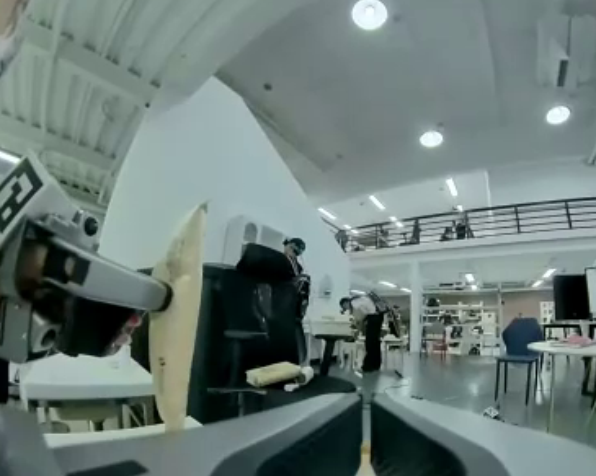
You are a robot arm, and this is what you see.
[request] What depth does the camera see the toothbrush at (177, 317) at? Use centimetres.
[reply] Estimated at 18.4cm.
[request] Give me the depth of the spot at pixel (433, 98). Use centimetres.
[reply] The spot at pixel (433, 98) sits about 478.9cm away.
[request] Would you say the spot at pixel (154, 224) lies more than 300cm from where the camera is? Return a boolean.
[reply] False
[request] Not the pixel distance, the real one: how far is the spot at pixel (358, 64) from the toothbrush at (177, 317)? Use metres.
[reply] Somewhere around 5.912m.
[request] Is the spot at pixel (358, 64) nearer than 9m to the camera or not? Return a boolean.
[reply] True
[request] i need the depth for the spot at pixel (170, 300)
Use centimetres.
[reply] It's roughly 19.4cm from the lens.
